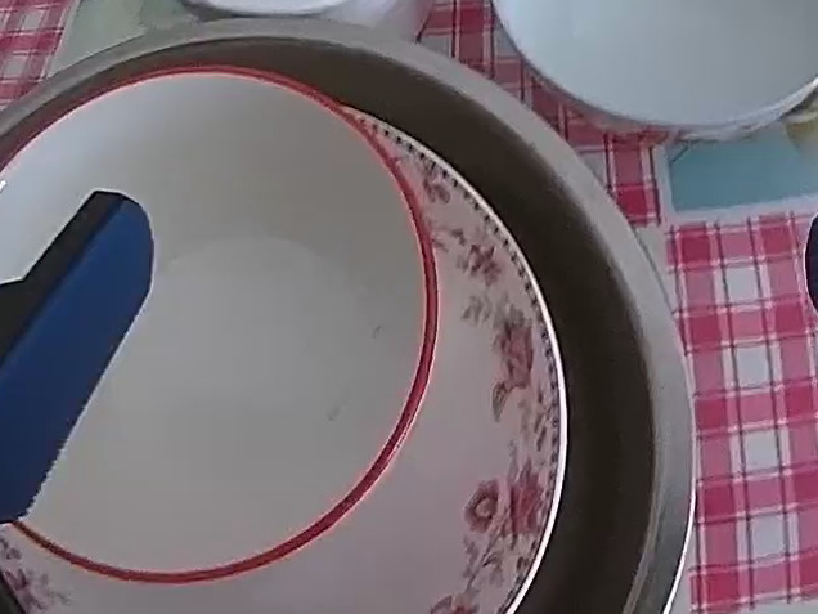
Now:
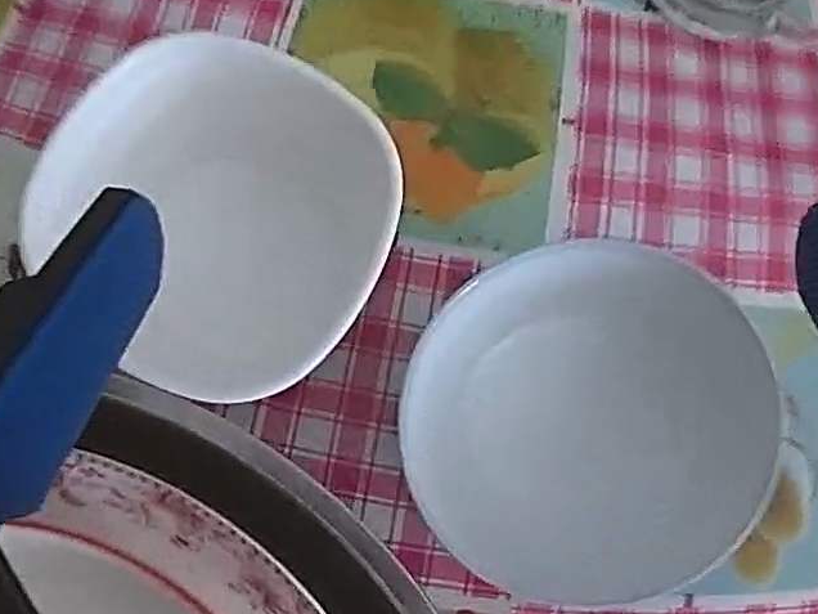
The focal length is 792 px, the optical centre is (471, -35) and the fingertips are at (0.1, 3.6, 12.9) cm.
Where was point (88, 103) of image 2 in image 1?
out of view
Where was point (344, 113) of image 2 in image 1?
out of view
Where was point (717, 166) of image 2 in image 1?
out of view
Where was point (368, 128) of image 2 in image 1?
out of view
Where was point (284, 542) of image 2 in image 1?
[408, 113]
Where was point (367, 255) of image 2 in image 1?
out of view
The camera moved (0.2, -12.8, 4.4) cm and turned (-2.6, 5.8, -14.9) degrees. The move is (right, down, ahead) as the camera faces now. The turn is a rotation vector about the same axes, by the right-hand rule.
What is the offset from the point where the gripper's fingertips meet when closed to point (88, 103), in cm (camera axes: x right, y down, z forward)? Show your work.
In image 1: out of view, so can't triangulate
Depth by eye ≈ 22.7 cm
Right of the camera ≈ -12.1 cm
Down from the camera ≈ 4.4 cm
From the fingertips = (right, down, depth) − fingertips = (-12.1, 4.4, 22.7) − (0.1, 3.6, 12.9) = (-12.2, 0.8, 9.8) cm
Between the fingers? no
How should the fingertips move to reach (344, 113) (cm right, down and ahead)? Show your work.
In image 1: out of view, so can't triangulate
Depth by eye ≈ 24.1 cm
Right of the camera ≈ -4.0 cm
Down from the camera ≈ 4.6 cm
From the fingertips = (right, down, depth) − fingertips = (-4.0, 4.6, 24.1) − (0.1, 3.6, 12.9) = (-4.1, 1.0, 11.2) cm
Between the fingers? no
